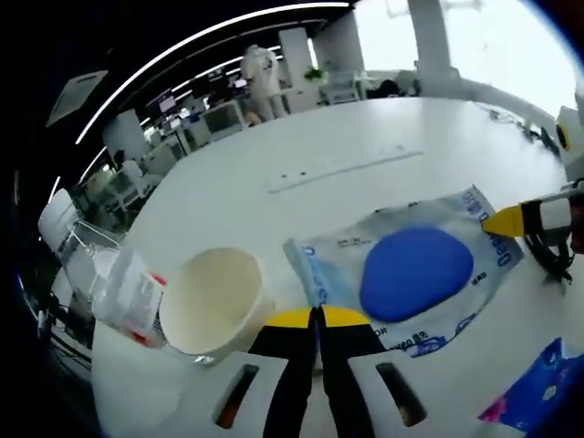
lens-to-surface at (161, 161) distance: 239.0 centimetres
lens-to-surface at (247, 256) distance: 10.2 centimetres
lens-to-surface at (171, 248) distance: 25.9 centimetres
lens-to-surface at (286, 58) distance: 367.9 centimetres
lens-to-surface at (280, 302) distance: 16.4 centimetres
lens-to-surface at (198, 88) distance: 202.1 centimetres
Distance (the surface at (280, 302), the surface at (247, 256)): 8.2 centimetres
